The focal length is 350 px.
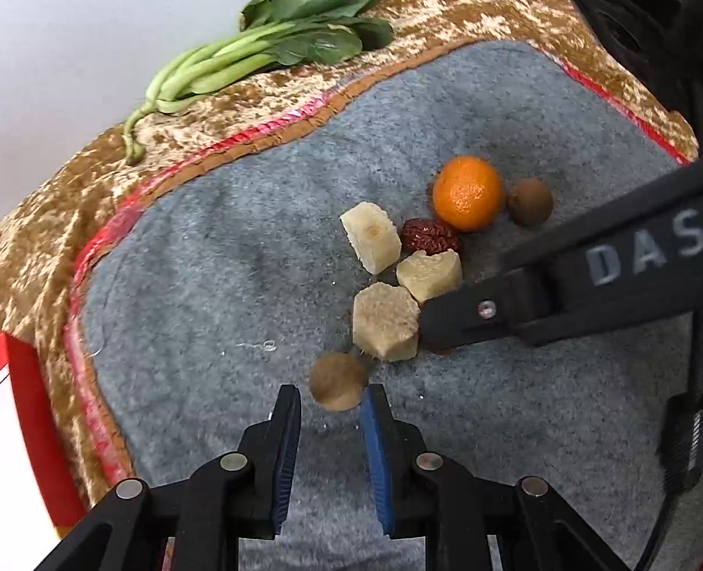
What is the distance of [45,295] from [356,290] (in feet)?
0.590

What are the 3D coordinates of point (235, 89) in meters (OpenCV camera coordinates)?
(-0.085, -0.150, 0.226)

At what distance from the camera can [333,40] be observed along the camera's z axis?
0.678 feet

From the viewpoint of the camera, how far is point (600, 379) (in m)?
0.116

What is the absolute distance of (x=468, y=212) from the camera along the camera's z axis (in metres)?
0.147

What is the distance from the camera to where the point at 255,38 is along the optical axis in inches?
8.29

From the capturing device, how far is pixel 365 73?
0.682 ft

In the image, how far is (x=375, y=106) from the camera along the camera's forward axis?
18.5cm

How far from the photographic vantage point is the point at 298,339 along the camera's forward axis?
0.472 ft

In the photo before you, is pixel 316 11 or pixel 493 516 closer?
pixel 493 516

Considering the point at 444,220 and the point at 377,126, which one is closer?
the point at 444,220

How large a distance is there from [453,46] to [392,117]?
0.348 ft

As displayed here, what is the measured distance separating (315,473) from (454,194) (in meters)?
0.130

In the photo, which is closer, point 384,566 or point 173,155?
point 384,566

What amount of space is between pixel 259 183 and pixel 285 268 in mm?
49

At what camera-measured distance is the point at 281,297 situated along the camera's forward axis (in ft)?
0.491

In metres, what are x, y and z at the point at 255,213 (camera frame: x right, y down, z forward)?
(-0.047, -0.035, 0.163)

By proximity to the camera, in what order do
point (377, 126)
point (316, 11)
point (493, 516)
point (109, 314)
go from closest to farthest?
point (493, 516)
point (109, 314)
point (377, 126)
point (316, 11)

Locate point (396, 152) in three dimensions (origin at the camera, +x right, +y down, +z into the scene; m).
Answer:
(0.025, -0.071, 0.175)

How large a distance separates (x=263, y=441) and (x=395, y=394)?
6.5 cm

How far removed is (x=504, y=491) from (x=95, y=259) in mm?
207

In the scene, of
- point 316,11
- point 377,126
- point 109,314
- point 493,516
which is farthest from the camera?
point 316,11

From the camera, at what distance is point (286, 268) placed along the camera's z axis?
155 mm
